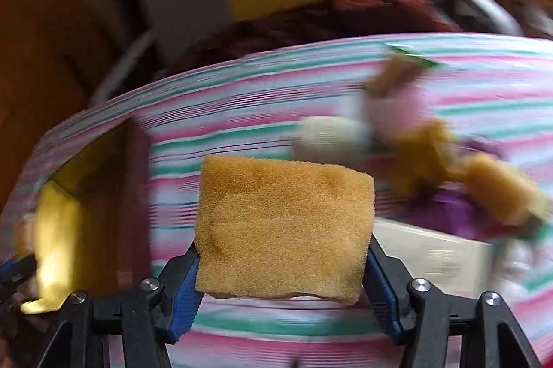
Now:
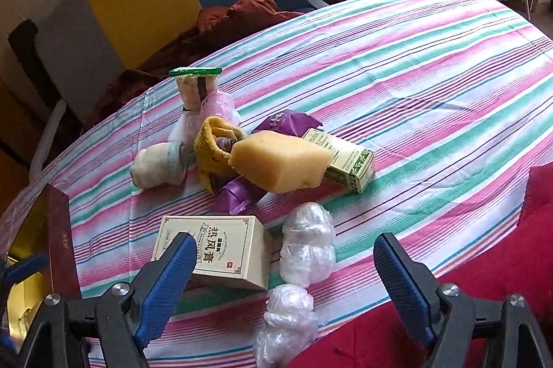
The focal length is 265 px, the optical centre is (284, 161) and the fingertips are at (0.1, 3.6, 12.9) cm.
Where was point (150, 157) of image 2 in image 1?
[323, 130]
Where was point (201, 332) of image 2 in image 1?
[357, 359]
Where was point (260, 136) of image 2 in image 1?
[494, 159]
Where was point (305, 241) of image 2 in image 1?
[512, 276]
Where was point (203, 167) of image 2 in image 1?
[414, 169]
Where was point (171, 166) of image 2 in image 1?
[354, 149]
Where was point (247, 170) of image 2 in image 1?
[482, 192]
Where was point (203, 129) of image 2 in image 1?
[427, 127]
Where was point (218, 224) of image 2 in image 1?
[451, 246]
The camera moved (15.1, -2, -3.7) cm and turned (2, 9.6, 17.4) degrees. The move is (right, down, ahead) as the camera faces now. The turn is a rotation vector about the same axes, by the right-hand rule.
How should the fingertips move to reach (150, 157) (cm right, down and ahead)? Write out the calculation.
In image 1: (323, 130)
Lens distortion: too large to triangulate
Depth by eye ≈ 29.5 cm
Right of the camera ≈ -16.6 cm
Down from the camera ≈ -0.6 cm
Offset = (right, down, depth) − fingertips = (-16.6, -0.6, 29.5) − (0.1, 3.6, 12.9) = (-16.7, -4.2, 16.6) cm
Is that point where the fingertips would close? no
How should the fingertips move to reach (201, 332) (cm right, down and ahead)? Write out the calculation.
In image 1: (357, 359)
Lens distortion: too large to triangulate
Depth by eye ≈ 20.0 cm
Right of the camera ≈ -7.8 cm
Down from the camera ≈ 15.9 cm
Offset = (right, down, depth) − fingertips = (-7.8, 15.9, 20.0) − (0.1, 3.6, 12.9) = (-7.9, 12.3, 7.1) cm
Is that point where the fingertips would close? no
